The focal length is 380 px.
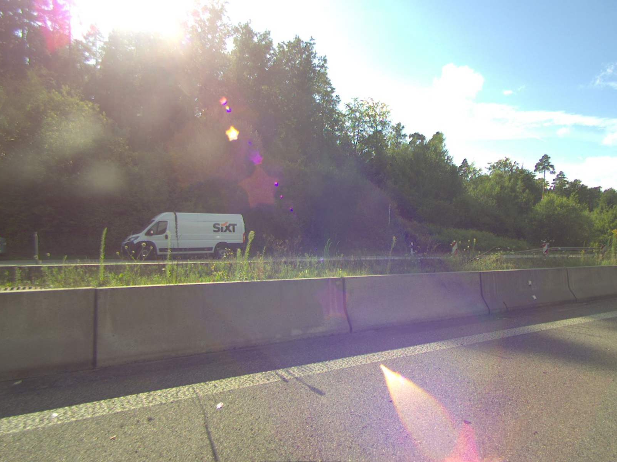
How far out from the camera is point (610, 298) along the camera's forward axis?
9.86m

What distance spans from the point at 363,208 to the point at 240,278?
2995 centimetres

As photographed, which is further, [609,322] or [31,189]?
[31,189]

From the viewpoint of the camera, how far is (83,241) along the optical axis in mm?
22978

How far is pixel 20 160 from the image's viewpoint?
71.6 ft

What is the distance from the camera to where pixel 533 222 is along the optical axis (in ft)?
167

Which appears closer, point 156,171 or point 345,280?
point 345,280

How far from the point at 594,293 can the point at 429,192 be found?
179 feet

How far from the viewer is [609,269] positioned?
36.6 ft

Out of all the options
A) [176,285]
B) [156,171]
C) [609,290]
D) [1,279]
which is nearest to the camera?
[176,285]

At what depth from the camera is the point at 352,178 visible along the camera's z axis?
3690 cm

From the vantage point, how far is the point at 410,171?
63.8 m

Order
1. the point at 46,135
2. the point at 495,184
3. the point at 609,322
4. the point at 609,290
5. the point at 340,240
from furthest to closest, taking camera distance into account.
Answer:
the point at 495,184, the point at 340,240, the point at 46,135, the point at 609,290, the point at 609,322

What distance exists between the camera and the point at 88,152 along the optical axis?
21824 millimetres

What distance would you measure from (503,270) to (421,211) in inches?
1521

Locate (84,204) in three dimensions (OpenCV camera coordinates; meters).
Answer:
(-13.65, -1.57, 23.15)

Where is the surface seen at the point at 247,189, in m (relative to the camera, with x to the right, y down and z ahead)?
(-4.68, -3.04, 29.03)

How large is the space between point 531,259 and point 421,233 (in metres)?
30.6

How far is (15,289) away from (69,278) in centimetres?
109

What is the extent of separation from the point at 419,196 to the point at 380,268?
2155 inches

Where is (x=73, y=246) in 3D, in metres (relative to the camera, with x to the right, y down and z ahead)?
(-13.95, 0.86, 22.50)

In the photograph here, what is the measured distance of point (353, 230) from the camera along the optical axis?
3420cm

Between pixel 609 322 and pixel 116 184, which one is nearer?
pixel 609 322
